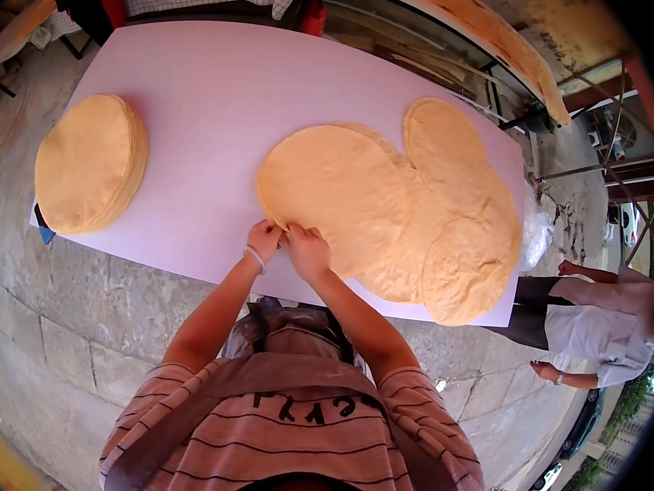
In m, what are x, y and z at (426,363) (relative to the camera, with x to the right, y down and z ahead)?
(0.754, 0.861, 1.617)

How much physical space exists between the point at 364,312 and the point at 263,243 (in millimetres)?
225

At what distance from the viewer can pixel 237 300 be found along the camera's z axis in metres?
0.415

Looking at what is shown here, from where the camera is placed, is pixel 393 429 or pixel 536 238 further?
pixel 536 238

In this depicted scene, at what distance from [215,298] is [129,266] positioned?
1138 millimetres

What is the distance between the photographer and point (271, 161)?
54.6 centimetres

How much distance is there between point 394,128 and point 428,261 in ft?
1.270

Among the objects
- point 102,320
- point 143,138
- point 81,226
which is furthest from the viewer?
point 102,320

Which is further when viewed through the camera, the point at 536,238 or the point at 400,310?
the point at 536,238

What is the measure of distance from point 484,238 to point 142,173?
1.003m

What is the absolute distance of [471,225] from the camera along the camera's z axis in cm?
70.2

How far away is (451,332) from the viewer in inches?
60.66

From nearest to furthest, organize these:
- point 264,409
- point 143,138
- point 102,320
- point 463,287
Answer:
point 264,409, point 143,138, point 463,287, point 102,320

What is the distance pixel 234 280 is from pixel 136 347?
1226 mm

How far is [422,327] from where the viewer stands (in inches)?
61.98

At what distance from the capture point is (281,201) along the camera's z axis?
0.556m

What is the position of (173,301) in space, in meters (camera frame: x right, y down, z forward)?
(-0.789, 0.290, 1.111)

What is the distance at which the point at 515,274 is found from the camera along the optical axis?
795 mm

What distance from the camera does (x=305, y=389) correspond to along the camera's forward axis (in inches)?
9.75

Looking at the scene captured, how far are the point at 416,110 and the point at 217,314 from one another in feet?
2.525

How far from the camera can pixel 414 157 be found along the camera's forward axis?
0.660m

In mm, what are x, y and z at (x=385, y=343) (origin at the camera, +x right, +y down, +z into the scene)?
(93, 150, 361)

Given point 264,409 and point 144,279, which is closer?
point 264,409
